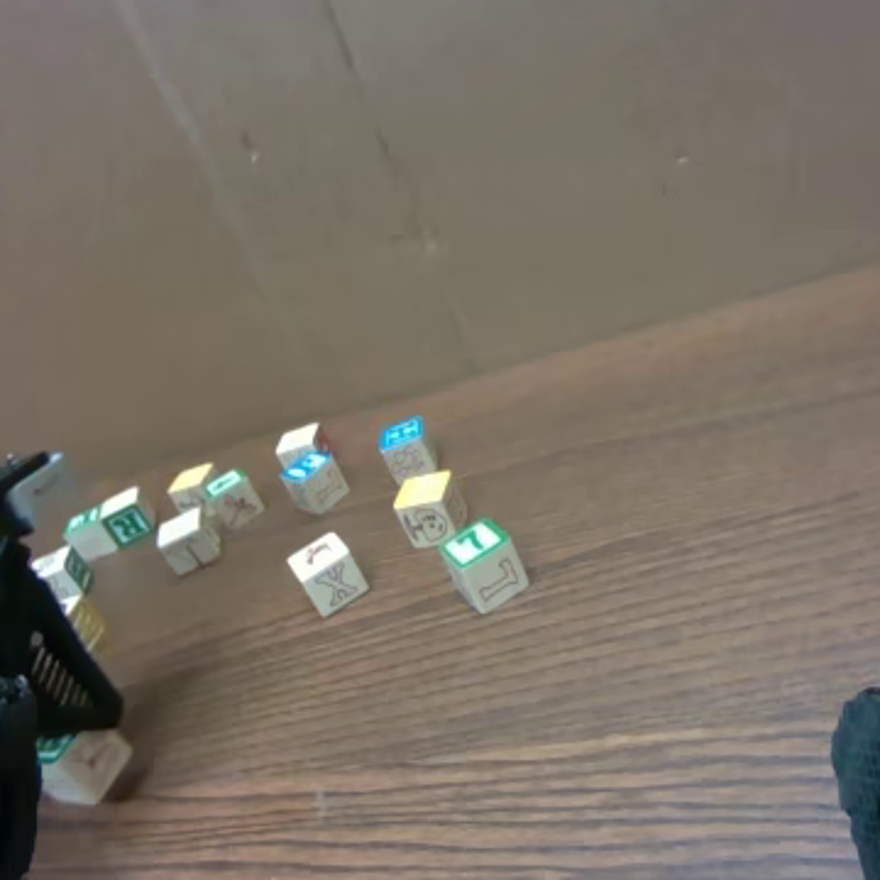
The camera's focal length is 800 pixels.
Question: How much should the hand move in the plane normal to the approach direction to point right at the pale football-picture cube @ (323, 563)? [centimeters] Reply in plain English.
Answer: Move the gripper 7.6 cm left and 17.1 cm down.

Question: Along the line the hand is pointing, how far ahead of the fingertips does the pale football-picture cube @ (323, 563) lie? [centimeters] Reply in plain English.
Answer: Something like 29.2 cm.

